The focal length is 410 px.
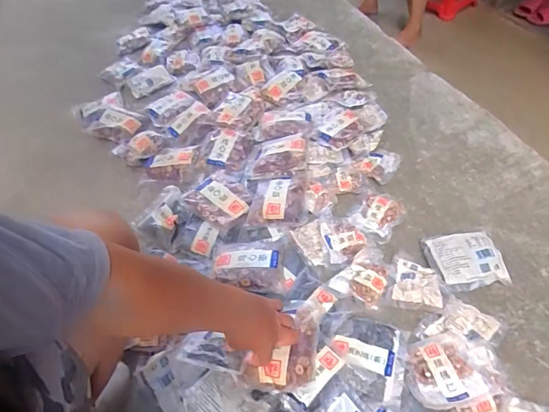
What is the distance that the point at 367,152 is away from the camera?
3.262 feet

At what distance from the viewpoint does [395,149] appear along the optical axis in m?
1.02

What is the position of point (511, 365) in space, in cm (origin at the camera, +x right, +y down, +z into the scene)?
(38.9, 26.2, 66.9)

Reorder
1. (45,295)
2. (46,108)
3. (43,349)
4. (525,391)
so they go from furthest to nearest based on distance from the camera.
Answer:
(46,108), (525,391), (43,349), (45,295)

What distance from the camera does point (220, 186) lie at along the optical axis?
3.176ft

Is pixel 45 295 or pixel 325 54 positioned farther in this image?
pixel 325 54

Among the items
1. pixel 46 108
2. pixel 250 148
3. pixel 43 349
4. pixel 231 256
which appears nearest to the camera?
pixel 43 349

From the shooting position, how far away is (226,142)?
1.05 metres

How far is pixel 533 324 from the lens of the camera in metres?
0.70

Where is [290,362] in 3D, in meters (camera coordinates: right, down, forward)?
(0.026, 0.257, 0.669)

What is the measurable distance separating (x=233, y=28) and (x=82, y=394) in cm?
125.0

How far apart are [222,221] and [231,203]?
0.04m

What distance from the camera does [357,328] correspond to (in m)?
0.73

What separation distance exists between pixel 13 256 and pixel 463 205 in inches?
33.19

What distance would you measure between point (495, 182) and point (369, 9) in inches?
67.48

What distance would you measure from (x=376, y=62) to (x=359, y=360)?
34.81 inches

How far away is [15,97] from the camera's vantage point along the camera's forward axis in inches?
54.87

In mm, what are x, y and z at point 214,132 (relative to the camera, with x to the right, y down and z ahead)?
(-162, -197, 1090)

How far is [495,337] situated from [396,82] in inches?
29.56

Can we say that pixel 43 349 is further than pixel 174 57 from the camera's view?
No

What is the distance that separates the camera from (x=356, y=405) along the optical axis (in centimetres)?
64.0

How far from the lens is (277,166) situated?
0.97 meters

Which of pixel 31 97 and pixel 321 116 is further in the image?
pixel 31 97
